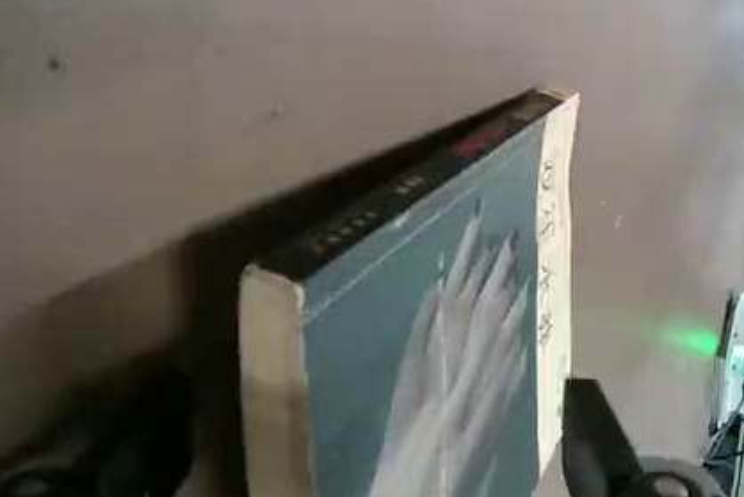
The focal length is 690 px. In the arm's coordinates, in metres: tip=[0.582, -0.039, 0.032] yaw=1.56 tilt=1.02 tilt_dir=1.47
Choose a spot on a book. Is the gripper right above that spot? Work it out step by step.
Book: at (406, 328)
Where the gripper would land: (379, 392)
Offset right in the picture ≈ 0.013 m
Offset up in the picture ≈ 0.010 m
Picture right, in the arm's axes = (cos(yaw), sin(yaw)) = (cos(1.56), sin(1.56)) = (0.011, 1.000)
Picture up, in the arm's axes = (-sin(yaw), cos(yaw)) = (-1.000, 0.011)
Move = offset right × picture right + offset up × picture up = 0.013 × (0.011, 1.000) + 0.010 × (-1.000, 0.011) = (-0.010, 0.013) m
Goal = tip + move = (0.582, -0.039) + (-0.010, 0.013) = (0.572, -0.026) m
Length of the move = √((-0.010)² + 0.013²) = 0.016 m
Lined up (within 0.02 m)? 0.016 < 0.02, so yes
